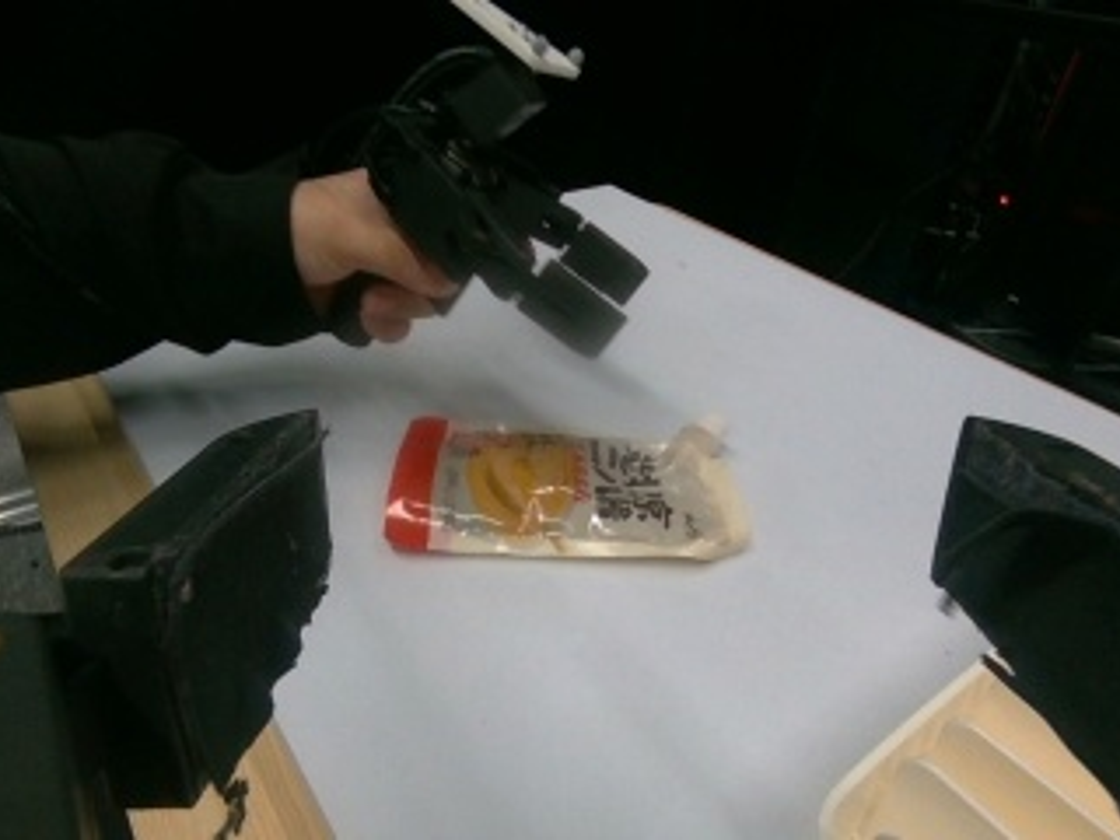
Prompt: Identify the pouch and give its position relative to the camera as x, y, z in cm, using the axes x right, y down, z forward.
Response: (0.6, 3.3, 34.9)

